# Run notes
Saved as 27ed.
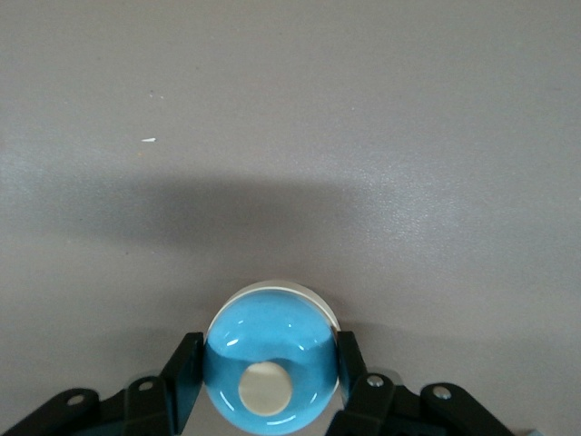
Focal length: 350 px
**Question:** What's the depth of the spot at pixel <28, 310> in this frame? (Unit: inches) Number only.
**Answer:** 6.7

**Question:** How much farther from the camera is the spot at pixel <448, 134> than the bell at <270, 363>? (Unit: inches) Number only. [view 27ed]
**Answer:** 1.2

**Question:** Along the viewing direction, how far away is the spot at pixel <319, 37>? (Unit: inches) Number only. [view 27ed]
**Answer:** 6.3

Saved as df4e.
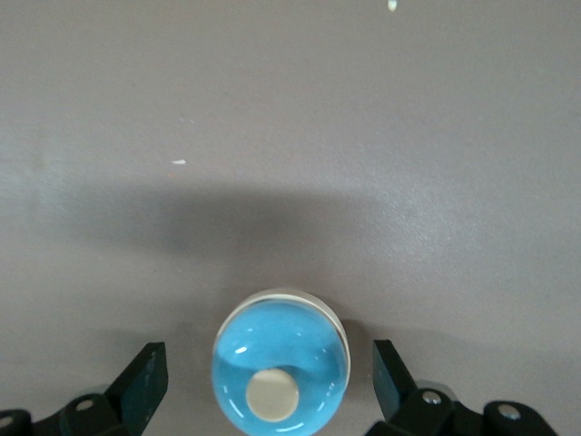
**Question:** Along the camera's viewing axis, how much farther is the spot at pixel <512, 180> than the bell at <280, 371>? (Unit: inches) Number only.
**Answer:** 1.1

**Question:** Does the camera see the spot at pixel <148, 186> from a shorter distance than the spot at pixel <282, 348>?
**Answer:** no

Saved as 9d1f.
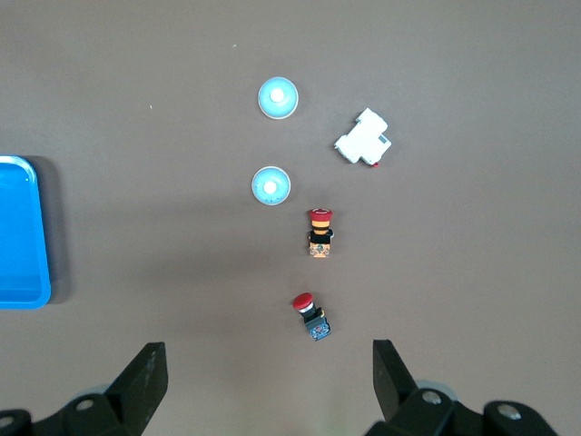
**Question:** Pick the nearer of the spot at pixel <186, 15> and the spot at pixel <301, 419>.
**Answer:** spot at pixel <186, 15>

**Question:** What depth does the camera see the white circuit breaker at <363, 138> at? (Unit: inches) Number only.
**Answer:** 21.2

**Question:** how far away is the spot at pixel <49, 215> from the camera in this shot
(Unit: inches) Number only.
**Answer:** 23.8

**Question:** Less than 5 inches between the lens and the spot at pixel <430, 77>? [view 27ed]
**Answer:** no

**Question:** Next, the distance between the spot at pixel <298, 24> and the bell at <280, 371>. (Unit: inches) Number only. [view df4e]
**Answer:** 6.2

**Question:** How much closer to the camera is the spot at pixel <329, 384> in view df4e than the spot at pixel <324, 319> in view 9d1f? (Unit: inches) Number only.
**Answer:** 18.6

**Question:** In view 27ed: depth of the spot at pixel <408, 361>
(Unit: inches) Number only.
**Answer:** 6.4

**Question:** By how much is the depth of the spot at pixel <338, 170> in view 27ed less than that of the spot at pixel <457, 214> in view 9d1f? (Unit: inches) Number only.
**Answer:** 16.9

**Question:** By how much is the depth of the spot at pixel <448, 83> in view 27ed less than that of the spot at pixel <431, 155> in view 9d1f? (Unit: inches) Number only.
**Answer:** 16.4

